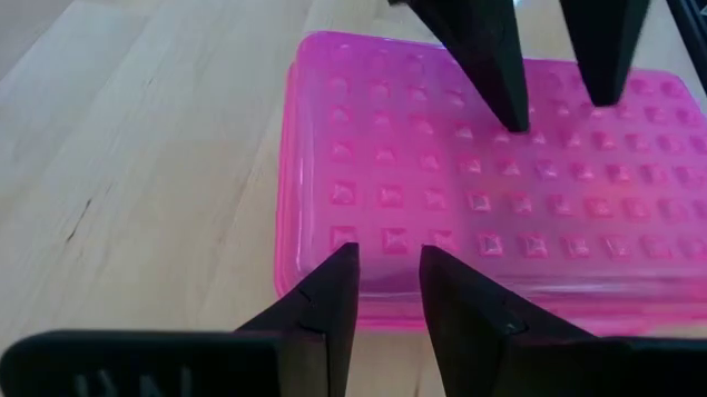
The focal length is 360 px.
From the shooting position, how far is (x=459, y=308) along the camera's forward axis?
0.244 ft

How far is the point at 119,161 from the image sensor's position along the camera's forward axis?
6.74 inches

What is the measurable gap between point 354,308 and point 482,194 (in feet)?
0.24

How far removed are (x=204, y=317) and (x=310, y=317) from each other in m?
0.10

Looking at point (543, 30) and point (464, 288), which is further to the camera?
point (543, 30)

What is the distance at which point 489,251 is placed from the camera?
0.412 feet

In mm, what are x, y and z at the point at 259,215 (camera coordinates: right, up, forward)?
(-44, -8, 171)

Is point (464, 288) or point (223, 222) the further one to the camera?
point (223, 222)

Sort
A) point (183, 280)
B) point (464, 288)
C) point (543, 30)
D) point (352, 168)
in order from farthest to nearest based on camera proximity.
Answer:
point (543, 30), point (183, 280), point (352, 168), point (464, 288)

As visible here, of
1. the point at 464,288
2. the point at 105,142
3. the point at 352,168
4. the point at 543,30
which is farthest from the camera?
the point at 543,30

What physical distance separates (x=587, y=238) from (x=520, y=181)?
0.03 m

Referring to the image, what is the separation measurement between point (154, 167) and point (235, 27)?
10.5 cm

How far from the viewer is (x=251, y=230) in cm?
16.7

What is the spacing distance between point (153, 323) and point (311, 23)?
0.19m

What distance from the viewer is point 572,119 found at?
16.1cm

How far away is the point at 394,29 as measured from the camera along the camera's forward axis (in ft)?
0.80

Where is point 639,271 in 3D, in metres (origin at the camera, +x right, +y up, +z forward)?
(0.106, -0.027, 0.132)

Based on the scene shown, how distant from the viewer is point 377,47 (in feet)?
0.53

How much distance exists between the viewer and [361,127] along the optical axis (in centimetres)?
14.1

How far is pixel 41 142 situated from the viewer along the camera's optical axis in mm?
169

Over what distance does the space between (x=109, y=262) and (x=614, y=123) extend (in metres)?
0.23

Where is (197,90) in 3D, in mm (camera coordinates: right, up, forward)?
(-85, 59, 196)

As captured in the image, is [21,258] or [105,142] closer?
[21,258]
